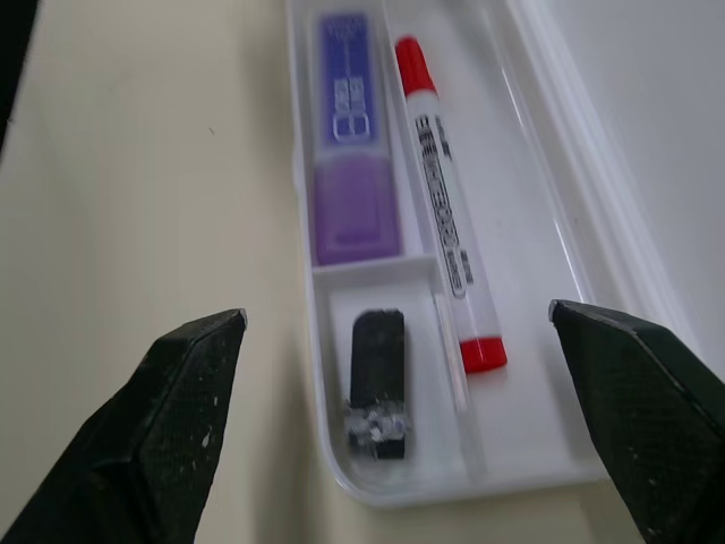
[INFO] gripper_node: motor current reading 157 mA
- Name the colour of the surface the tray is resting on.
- Cream or pale beige.
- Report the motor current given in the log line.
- The motor current reading is 157 mA.
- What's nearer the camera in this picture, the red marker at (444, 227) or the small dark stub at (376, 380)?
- The small dark stub.
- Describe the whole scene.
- A white plastic tray with divided compartments rests on a cream-coloured surface, holding a purple-capped item, a white marker with red ends and a small black block-like piece. Two dark gripper fingers reach in from the lower left and lower right.
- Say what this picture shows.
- A white compartmented tray holding a few small stationery-like items sits on a pale surface between two dark gripper fingers.
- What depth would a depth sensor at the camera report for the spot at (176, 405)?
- 2.6 in.
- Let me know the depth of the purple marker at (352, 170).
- 5.8 in.
